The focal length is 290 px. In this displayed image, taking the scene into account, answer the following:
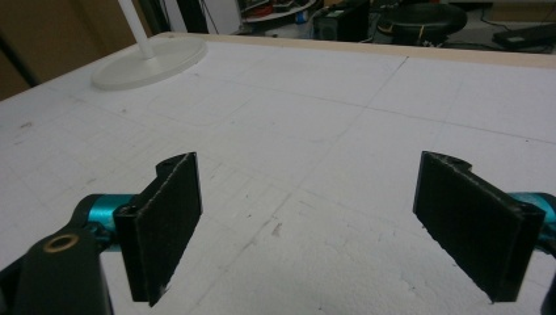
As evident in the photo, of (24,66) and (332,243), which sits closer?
(332,243)

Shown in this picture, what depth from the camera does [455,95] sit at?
27.5cm

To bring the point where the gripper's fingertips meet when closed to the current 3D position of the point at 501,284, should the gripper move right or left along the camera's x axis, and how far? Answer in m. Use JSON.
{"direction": "right", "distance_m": 0.044}

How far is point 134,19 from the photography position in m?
0.478

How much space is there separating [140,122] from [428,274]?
33.7 centimetres

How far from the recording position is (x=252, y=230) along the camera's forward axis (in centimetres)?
19.5

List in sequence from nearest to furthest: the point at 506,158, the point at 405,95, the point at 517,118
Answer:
the point at 506,158 < the point at 517,118 < the point at 405,95

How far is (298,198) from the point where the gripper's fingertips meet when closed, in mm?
101

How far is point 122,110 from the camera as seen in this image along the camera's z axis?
15.38 inches

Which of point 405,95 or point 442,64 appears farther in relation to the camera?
point 442,64

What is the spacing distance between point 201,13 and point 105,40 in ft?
1.800

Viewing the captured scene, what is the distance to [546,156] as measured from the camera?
0.198 metres

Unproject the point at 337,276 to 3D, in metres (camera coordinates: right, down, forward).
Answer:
(0.034, 0.067, 0.160)

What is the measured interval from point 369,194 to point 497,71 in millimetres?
221

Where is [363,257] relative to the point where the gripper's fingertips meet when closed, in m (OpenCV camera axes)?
(0.041, 0.052, 0.053)

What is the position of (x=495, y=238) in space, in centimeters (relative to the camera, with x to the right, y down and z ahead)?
(5.2, 2.0, 6.8)

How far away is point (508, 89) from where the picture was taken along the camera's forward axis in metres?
0.265

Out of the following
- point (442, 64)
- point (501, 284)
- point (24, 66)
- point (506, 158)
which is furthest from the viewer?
point (24, 66)

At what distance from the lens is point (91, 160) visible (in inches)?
12.01

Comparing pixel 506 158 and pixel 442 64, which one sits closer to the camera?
pixel 506 158

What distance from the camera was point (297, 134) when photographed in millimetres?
272

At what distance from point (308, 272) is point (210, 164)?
13.8cm

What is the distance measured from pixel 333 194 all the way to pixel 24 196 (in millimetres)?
297

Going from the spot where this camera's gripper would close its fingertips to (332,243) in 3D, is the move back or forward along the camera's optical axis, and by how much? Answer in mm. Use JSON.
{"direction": "forward", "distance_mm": 64}

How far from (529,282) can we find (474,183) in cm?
11.1

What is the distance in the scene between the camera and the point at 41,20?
4.245ft

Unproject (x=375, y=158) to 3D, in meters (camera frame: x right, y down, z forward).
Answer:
(0.078, 0.001, 0.227)
